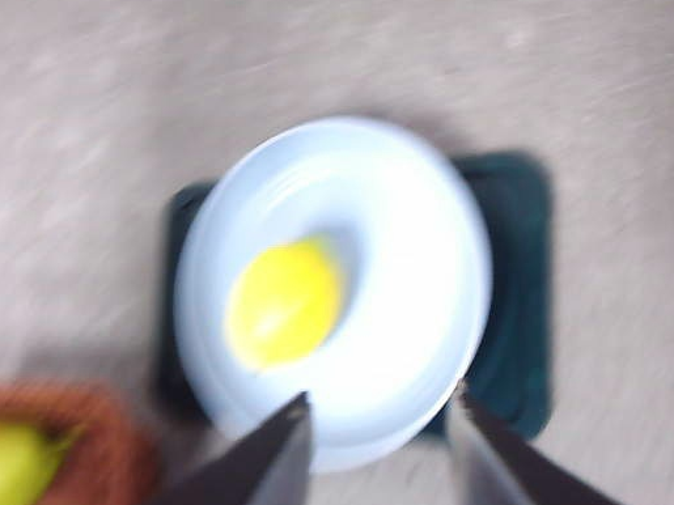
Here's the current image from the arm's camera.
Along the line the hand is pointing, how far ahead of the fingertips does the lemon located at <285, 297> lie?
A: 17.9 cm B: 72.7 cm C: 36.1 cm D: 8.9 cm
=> A
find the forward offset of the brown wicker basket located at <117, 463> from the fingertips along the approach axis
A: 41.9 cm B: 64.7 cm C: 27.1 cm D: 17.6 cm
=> D
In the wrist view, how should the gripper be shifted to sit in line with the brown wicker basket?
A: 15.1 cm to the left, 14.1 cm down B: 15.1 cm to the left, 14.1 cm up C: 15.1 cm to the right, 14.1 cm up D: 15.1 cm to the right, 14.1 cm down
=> A
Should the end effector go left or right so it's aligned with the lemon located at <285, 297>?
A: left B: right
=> A
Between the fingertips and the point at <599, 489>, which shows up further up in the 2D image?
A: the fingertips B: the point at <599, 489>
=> A
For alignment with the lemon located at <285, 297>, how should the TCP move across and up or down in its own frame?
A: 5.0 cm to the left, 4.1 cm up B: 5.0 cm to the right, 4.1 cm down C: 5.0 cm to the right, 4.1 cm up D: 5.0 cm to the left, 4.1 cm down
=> D
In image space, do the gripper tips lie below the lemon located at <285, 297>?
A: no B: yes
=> B
